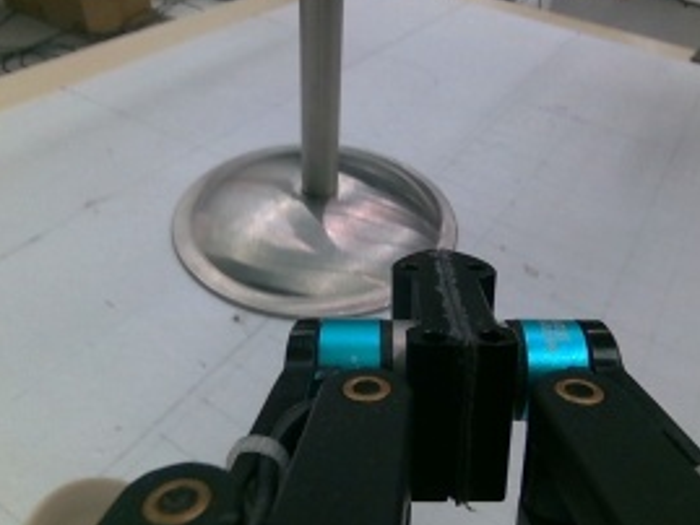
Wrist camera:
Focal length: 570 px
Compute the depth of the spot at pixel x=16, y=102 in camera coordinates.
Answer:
About 0.402 meters
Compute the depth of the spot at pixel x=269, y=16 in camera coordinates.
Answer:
About 0.548 meters
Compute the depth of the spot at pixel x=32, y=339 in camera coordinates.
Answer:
About 0.233 meters
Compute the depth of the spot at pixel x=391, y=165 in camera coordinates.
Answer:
About 0.342 meters
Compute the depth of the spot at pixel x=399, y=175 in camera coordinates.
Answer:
About 0.334 meters
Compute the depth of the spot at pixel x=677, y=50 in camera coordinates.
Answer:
About 0.596 meters
